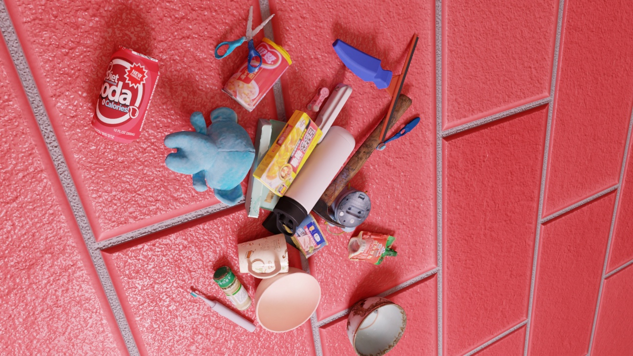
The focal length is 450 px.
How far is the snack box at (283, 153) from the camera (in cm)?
85.6
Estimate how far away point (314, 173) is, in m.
0.89
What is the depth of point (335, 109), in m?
0.91
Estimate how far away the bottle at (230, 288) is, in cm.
96.2
